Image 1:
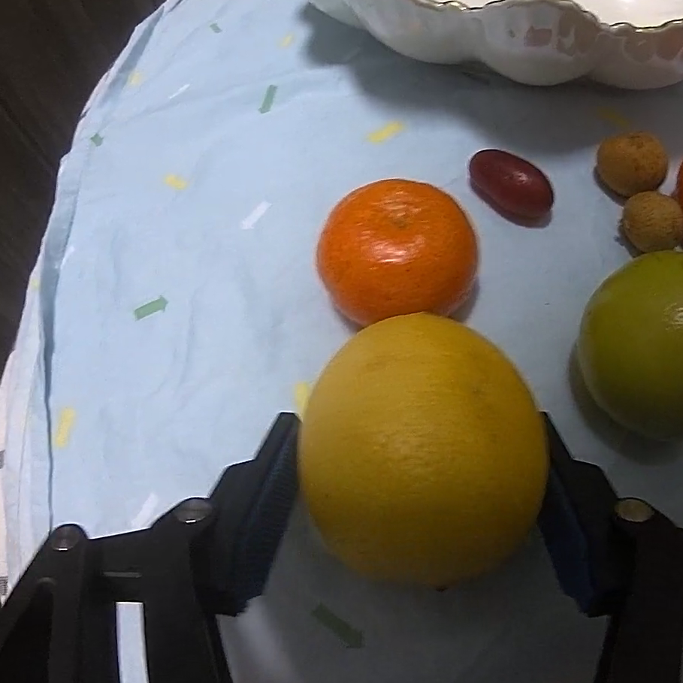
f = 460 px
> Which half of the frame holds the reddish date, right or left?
right
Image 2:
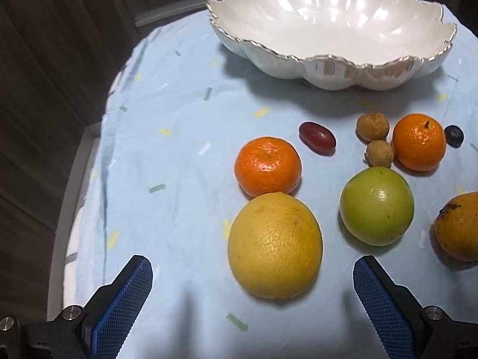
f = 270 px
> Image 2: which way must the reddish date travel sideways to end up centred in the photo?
left
